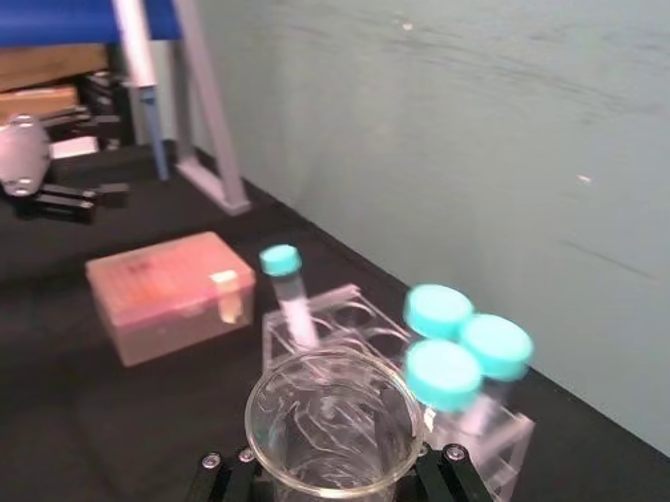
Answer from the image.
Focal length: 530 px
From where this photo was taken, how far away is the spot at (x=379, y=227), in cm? 93.7
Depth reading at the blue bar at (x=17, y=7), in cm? 44.2
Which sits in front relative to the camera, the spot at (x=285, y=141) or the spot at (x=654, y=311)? spot at (x=654, y=311)
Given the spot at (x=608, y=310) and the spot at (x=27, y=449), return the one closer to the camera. spot at (x=27, y=449)
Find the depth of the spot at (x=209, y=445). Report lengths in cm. 34.0
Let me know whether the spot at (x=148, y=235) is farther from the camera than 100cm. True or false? False
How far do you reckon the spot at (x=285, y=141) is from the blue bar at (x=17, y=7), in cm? 67.5
